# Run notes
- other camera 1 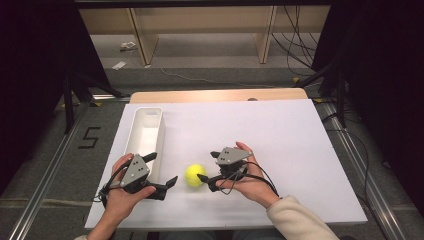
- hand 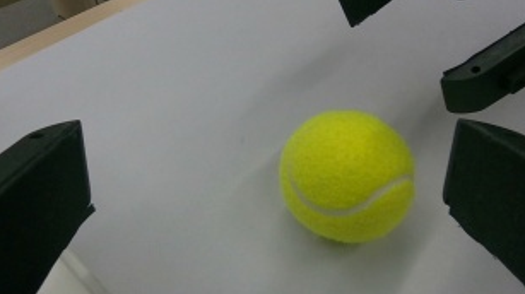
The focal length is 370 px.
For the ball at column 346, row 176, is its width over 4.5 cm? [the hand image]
Yes
